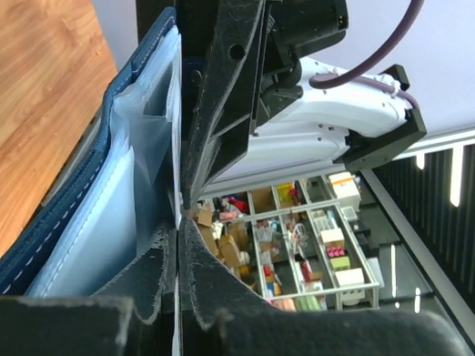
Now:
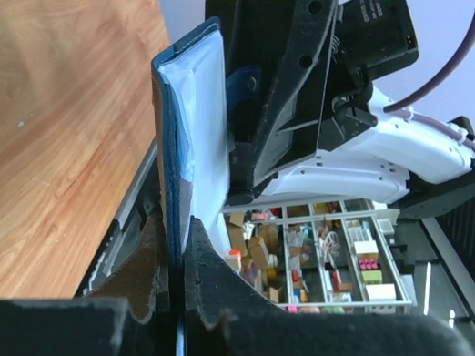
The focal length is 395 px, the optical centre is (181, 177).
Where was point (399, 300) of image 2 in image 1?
[368, 282]
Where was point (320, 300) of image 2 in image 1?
[293, 291]
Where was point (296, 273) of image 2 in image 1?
[267, 267]
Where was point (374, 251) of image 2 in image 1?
[340, 239]
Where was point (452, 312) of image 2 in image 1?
[418, 290]
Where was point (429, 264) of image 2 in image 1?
[393, 246]
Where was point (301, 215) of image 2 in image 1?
[268, 210]
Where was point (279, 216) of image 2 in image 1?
[247, 213]
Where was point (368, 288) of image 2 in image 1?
[337, 274]
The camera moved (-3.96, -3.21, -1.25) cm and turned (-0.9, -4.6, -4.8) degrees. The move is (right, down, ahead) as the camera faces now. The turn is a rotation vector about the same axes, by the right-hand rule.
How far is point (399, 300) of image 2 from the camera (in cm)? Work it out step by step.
Match in image 1: (368, 282)
Lens distortion: small
Without the rotation = (368, 282) rotated by (0.9, 4.6, 4.8) degrees = (398, 297)
Disparity in y = 297 - 300 = -3 px, too small to triangulate
Depth ≈ 415.9 cm
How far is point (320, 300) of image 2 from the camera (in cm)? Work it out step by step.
Match in image 1: (293, 291)
Lens distortion: small
Without the rotation = (293, 291) rotated by (0.9, 4.6, 4.8) degrees = (317, 298)
Disparity in x = 317 - 320 = -3 px, too small to triangulate
Depth ≈ 445.7 cm
